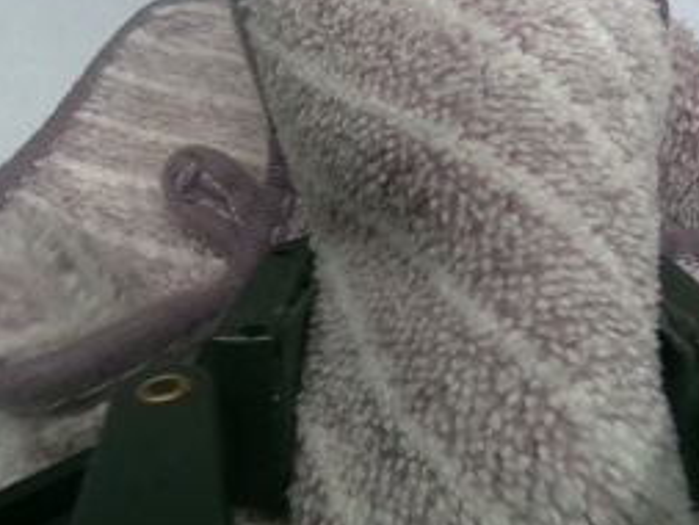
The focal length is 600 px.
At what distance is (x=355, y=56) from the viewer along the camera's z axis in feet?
0.253

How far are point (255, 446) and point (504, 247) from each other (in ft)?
0.125

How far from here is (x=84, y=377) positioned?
0.314 ft

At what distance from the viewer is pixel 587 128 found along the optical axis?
71 millimetres

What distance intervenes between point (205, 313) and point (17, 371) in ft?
0.096

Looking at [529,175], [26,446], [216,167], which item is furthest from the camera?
[216,167]

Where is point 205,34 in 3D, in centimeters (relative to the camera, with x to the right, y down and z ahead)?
(-3.4, -5.4, 14.5)

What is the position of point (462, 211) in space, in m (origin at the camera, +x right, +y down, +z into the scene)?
(0.014, -0.006, 0.071)

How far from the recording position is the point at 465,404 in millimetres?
67

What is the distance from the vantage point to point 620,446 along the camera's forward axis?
2.49 inches

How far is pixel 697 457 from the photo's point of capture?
69mm

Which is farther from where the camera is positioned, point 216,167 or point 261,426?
point 216,167

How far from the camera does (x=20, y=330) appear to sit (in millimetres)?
101

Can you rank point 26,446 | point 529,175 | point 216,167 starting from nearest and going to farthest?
point 529,175
point 26,446
point 216,167

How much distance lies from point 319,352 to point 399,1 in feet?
0.155

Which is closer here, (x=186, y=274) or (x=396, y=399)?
(x=396, y=399)

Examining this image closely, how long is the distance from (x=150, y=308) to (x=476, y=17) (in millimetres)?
67

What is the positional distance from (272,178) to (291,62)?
32 millimetres

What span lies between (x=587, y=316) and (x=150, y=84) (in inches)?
4.12

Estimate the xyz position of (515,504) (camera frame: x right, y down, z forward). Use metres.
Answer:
(0.017, 0.025, 0.062)

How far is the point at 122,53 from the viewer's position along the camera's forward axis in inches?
5.74

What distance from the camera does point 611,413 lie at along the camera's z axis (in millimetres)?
64

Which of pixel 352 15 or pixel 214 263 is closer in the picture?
pixel 352 15
